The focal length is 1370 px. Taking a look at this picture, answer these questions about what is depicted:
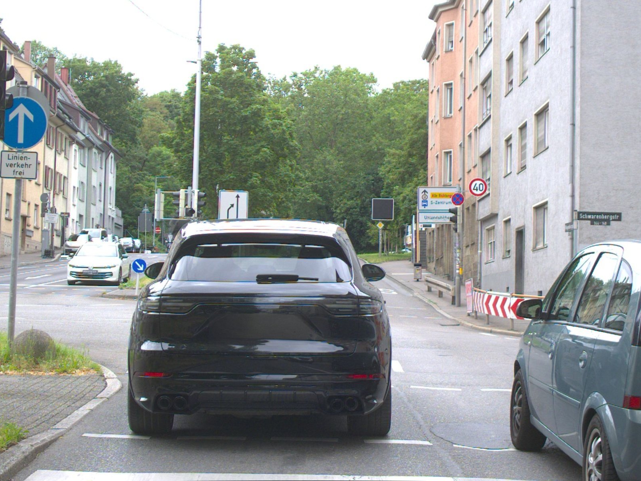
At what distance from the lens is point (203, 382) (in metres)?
9.31

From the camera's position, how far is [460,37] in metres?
62.2

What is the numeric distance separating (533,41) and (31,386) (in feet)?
106

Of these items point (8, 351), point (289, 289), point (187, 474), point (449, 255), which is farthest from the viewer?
point (449, 255)

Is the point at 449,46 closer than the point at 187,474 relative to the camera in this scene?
No

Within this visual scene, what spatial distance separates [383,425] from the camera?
9797mm

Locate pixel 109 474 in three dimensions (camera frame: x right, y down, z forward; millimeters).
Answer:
(-1349, 1492, 8783)

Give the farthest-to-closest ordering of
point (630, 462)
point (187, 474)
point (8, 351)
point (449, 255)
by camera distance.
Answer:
point (449, 255) → point (8, 351) → point (187, 474) → point (630, 462)

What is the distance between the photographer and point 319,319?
30.5 ft

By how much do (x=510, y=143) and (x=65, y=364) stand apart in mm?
34113

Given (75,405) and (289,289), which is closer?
(289,289)

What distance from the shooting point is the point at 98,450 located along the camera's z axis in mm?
9629

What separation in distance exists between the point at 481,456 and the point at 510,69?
38.8 meters

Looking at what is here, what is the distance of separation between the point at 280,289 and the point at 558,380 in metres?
1.97

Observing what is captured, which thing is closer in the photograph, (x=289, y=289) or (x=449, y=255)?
(x=289, y=289)

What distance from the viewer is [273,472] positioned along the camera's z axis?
351 inches

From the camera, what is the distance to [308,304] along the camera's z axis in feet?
31.0

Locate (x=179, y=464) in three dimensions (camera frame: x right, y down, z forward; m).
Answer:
(-0.94, 1.49, 9.17)

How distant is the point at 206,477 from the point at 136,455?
109 centimetres

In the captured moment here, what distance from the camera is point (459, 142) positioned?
61.7 m

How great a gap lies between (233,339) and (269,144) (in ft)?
162

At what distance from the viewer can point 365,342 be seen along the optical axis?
941 cm

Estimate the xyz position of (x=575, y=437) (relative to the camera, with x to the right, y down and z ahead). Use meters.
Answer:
(1.59, 1.22, 8.63)
